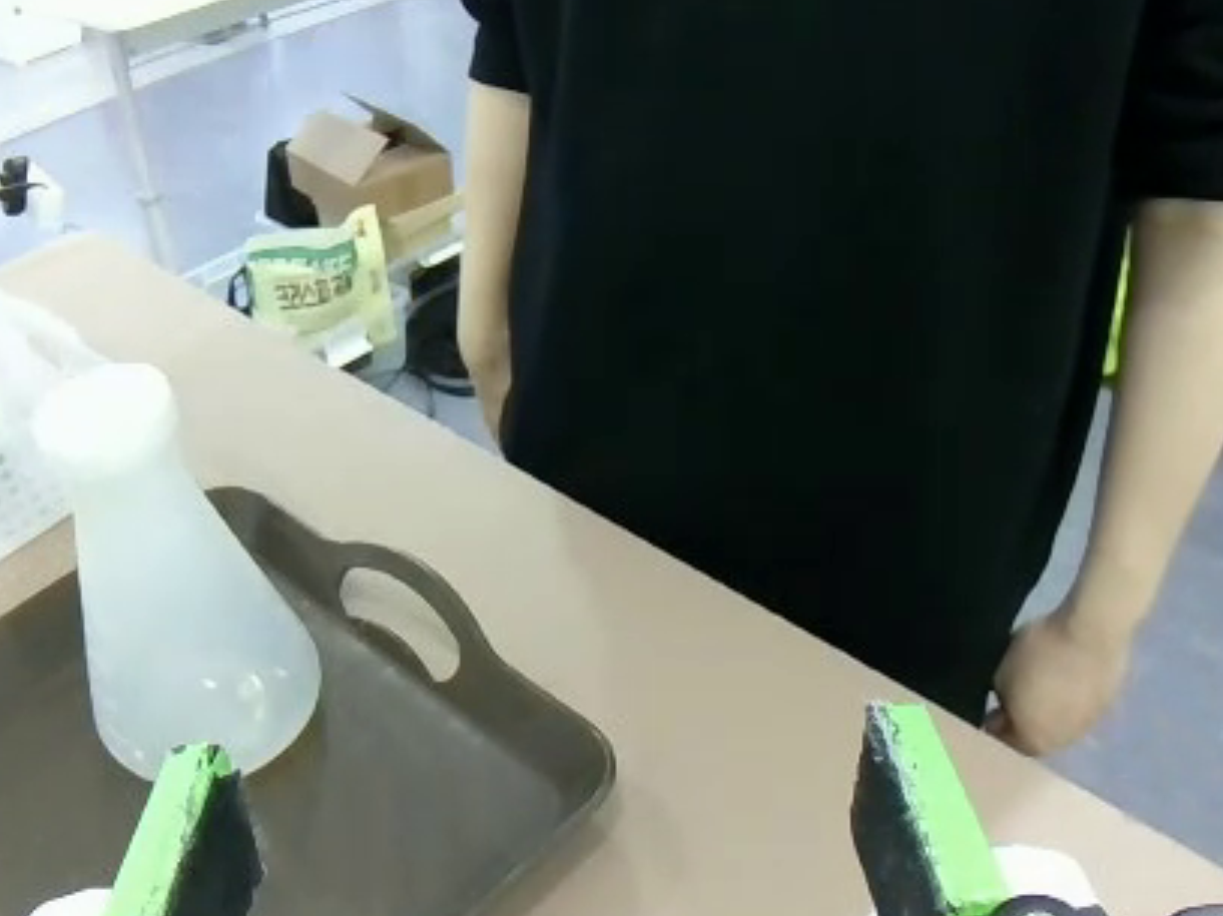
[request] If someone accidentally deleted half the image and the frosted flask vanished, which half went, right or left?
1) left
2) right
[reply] 1) left
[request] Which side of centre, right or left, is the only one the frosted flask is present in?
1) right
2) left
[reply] 2) left
